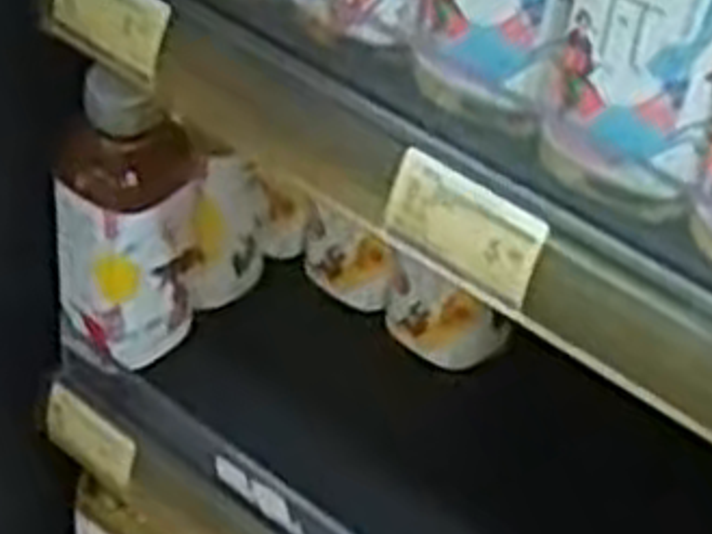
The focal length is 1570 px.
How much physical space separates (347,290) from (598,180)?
375 mm

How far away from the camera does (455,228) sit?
23.72 inches

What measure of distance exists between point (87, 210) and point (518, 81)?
31.1 centimetres

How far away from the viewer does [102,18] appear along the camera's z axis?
70.4cm

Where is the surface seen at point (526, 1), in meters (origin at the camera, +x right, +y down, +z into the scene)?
(0.062, -0.096, 0.564)

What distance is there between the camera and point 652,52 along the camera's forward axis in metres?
0.526

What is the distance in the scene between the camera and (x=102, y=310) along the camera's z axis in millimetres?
856

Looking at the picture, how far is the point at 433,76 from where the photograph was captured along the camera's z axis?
622 mm

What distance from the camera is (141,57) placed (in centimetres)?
69.5

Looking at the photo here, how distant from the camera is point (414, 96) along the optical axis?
0.641 m

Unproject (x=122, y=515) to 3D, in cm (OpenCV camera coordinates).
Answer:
(-14.2, 15.0, 95.5)

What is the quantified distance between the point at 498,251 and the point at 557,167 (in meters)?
0.038

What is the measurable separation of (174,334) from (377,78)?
275 millimetres

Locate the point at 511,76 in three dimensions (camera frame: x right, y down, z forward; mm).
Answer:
(58, -71, 587)

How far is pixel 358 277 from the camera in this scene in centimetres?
91.9

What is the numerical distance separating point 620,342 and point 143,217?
12.40 inches

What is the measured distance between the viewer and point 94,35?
71.3 centimetres
